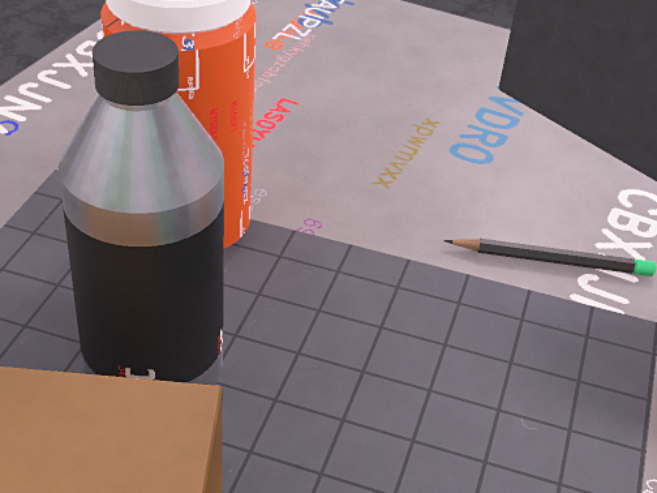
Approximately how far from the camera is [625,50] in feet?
1.101

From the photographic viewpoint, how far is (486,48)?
27.68 inches

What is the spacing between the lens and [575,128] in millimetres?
363

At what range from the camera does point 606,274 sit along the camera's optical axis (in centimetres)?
52.5

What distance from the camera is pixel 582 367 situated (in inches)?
18.56

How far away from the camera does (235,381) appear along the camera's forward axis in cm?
44.8

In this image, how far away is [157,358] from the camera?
0.408m

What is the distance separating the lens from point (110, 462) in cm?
30.7

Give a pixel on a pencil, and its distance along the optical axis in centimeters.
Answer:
(558, 256), 52.4 centimeters

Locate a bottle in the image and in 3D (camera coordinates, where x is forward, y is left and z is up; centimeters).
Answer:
(145, 221), at (36.3, 6.6, 0.9)
